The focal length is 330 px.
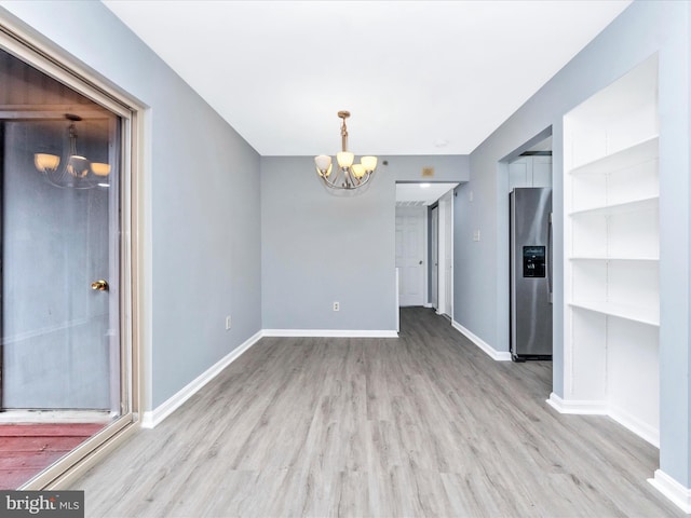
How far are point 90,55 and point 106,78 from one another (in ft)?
0.45

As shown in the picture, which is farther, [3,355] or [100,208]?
[100,208]

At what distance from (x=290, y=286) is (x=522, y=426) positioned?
318 cm

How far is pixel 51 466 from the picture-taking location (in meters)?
1.60

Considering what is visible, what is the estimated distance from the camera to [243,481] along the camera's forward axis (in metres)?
1.66

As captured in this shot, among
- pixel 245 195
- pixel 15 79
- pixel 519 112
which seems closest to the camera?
pixel 15 79

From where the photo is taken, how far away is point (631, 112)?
214cm

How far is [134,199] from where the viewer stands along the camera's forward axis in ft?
7.10

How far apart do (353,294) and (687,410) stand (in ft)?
11.2

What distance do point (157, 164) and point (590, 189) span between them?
3078 millimetres

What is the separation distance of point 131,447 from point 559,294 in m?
3.07

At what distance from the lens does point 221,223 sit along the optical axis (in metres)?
3.29

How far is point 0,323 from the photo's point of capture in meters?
1.72

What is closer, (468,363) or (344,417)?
(344,417)

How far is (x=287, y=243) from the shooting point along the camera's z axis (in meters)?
4.58

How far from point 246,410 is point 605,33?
135 inches

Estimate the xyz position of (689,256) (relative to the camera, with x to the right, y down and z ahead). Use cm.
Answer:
(156, -1, 148)

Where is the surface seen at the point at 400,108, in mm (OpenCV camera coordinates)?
(507, -1400, 3031)

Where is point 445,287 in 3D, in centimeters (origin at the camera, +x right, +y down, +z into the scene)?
(192, 55, 627)

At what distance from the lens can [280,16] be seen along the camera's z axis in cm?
190

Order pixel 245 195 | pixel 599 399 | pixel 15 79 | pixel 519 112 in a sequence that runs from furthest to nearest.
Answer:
pixel 245 195
pixel 519 112
pixel 599 399
pixel 15 79

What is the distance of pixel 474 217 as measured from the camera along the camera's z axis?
431 centimetres

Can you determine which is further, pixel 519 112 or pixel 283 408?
pixel 519 112
